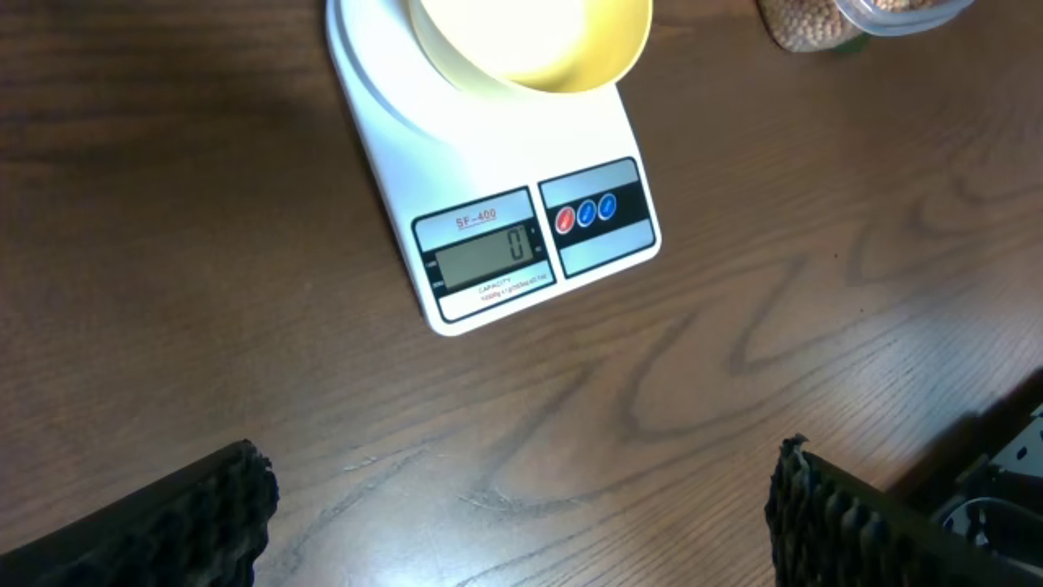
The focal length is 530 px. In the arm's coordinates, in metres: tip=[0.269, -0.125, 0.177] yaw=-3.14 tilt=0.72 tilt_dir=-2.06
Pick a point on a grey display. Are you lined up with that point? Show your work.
Grey display: at (497, 251)
Going straight down, the gripper lands at: (380, 415)
Error right in the image ≈ 0.052 m
Error up in the image ≈ 0.085 m
Image right, in the arm's axes = (cos(yaw), sin(yaw)) = (cos(-3.14), sin(-3.14)) = (-1.000, -0.002)
Image up, in the arm's axes = (-sin(yaw), cos(yaw)) = (0.002, -1.000)
Move = error right * image right + error up * image up = 0.052 * (-1.000, -0.002) + 0.085 * (0.002, -1.000) = (-0.052, -0.085) m
Target = tip + move = (0.269, -0.125) + (-0.052, -0.085) = (0.217, -0.210) m
Distance to move = sqrt((-0.052)^2 + (-0.085)^2) = 0.100 m
Lined up (within 0.02 m)? 0.100 >= 0.02, so no
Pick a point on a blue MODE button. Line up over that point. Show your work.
Blue MODE button: at (607, 204)
Going straight down, the gripper lands at: (380, 415)
Error right in the image ≈ 0.118 m
Error up in the image ≈ 0.119 m
Image right, in the arm's axes = (cos(yaw), sin(yaw)) = (cos(-3.14), sin(-3.14)) = (-1.000, -0.002)
Image up, in the arm's axes = (-sin(yaw), cos(yaw)) = (0.002, -1.000)
Move = error right * image right + error up * image up = 0.118 * (-1.000, -0.002) + 0.119 * (0.002, -1.000) = (-0.118, -0.119) m
Target = tip + move = (0.269, -0.125) + (-0.118, -0.119) = (0.151, -0.244) m
Distance to move = sqrt((-0.118)^2 + (-0.119)^2) = 0.168 m
Lined up already (within 0.02 m)? 0.168 >= 0.02, so no
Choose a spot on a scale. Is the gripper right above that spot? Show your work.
Scale: at (509, 172)
Going straight down, the gripper lands at: (380, 415)
Error right in the image ≈ 0.056 m
Error up in the image ≈ 0.127 m
Image right, in the arm's axes = (cos(yaw), sin(yaw)) = (cos(-3.14), sin(-3.14)) = (-1.000, -0.002)
Image up, in the arm's axes = (-sin(yaw), cos(yaw)) = (0.002, -1.000)
Move = error right * image right + error up * image up = 0.056 * (-1.000, -0.002) + 0.127 * (0.002, -1.000) = (-0.056, -0.127) m
Target = tip + move = (0.269, -0.125) + (-0.056, -0.127) = (0.213, -0.252) m
Distance to move = sqrt((-0.056)^2 + (-0.127)^2) = 0.139 m
Lined up (within 0.02 m)? 0.139 >= 0.02, so no
